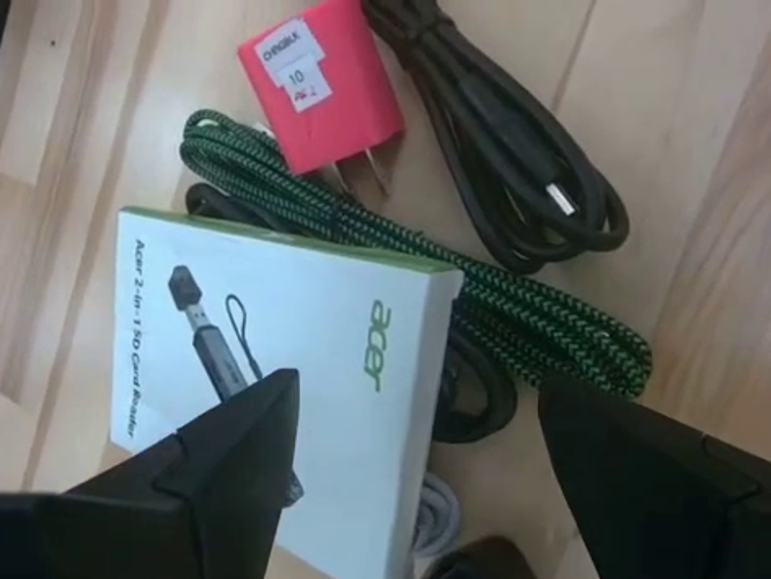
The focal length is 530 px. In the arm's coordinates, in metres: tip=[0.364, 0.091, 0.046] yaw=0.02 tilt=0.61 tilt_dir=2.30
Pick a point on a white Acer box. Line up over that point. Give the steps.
White Acer box: pixel (352, 416)
Spot straight below the gripper: (439, 383)
Offset right in the image ≈ -0.021 m
Offset up in the image ≈ -0.009 m
Image right, in the arm's axes = (cos(yaw), sin(yaw)) = (cos(0.02), sin(0.02)) = (1.000, 0.020)
Image up, in the arm's axes = (-sin(yaw), cos(yaw)) = (-0.020, 1.000)
Move = offset right × image right + offset up × image up = -0.021 × (1.000, 0.020) + (-0.009) × (-0.020, 1.000) = (-0.021, -0.009) m
New position = tip + move = (0.364, 0.091) + (-0.021, -0.009) = (0.343, 0.082) m
Length of the move = √((-0.021)² + (-0.009)²) = 0.023 m
Lined up before the move (within 0.02 m)? 0.023 ≥ 0.02, so no
